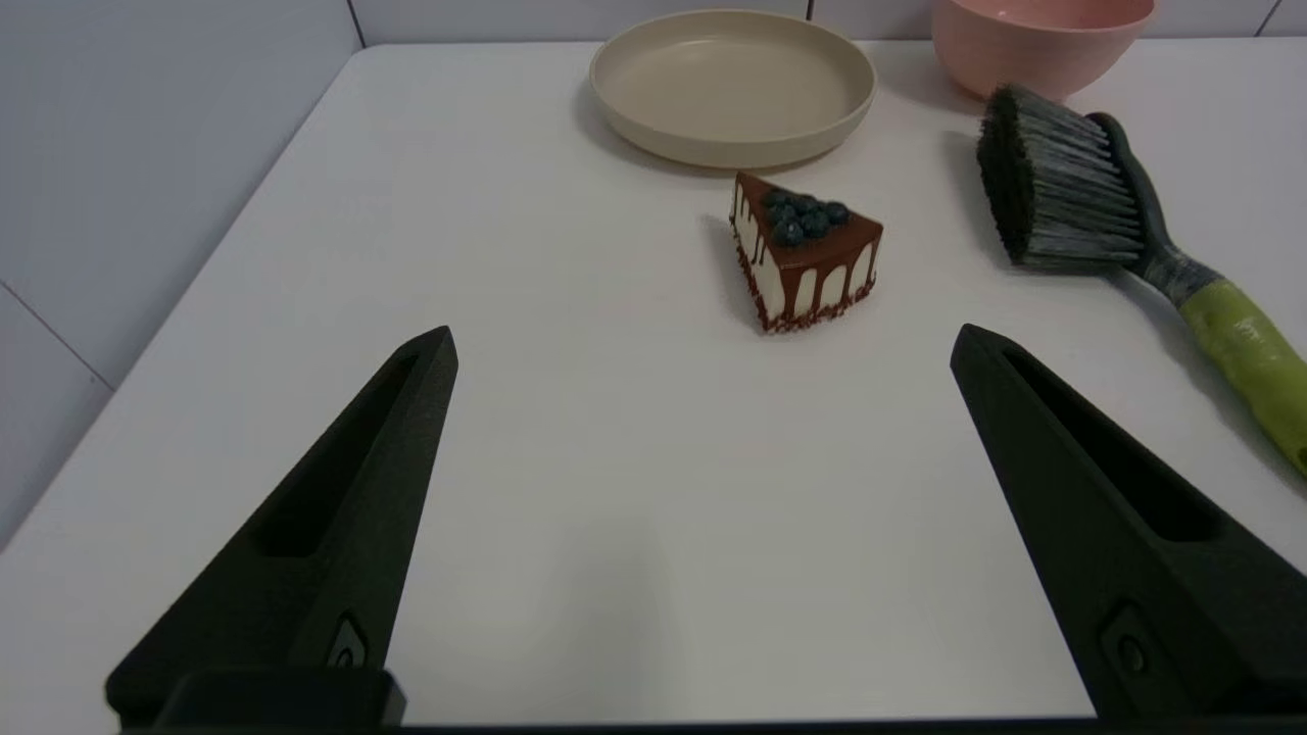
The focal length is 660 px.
Query: Measuring sideways from the brush at (1068,187), which edge of the frame, right or left, could a ruler reach only in the longest distance?
Result: Left
Query: Shove the cake slice at (810,243) away from the brush at (1068,187): does it go right or left in this picture?
Result: Left
